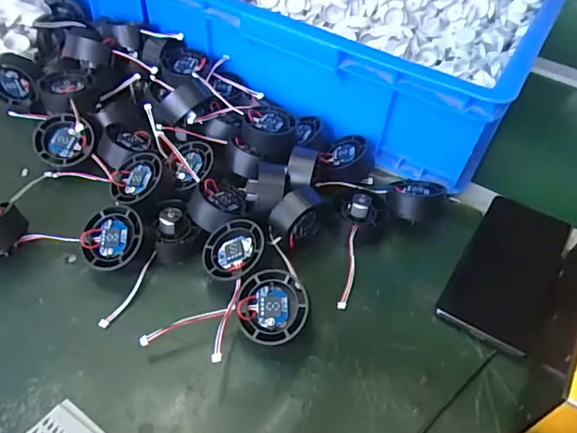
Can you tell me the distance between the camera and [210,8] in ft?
1.588

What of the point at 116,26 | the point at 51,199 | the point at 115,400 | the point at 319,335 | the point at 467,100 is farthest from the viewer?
the point at 116,26

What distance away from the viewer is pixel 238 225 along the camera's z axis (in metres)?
0.378

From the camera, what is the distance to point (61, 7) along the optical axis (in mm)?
578

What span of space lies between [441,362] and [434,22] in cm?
48.2

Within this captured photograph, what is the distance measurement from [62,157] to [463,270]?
15.02 inches

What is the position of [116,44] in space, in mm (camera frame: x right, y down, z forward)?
(-192, -193, 522)

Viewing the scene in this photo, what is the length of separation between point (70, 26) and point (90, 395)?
0.465 m

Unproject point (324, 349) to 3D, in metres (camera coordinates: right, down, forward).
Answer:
(0.027, 0.099, 0.346)

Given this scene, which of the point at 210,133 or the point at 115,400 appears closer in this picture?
the point at 115,400

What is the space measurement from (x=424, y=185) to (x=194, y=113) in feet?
0.769

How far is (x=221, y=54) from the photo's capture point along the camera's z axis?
0.526 metres

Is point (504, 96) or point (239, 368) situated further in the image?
point (504, 96)

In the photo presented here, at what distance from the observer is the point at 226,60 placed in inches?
20.50

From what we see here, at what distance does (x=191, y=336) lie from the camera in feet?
1.135

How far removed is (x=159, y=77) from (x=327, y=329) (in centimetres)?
31.5

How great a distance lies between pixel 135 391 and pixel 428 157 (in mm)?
330

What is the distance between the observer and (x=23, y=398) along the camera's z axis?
0.307 m

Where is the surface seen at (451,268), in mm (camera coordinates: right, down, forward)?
(143, 45, 402)

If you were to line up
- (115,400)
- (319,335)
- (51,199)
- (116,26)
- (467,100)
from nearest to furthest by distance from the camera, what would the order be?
1. (115,400)
2. (319,335)
3. (467,100)
4. (51,199)
5. (116,26)

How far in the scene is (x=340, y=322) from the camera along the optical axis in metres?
0.363

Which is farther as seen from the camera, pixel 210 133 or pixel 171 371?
pixel 210 133

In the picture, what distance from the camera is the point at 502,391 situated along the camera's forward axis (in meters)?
0.334
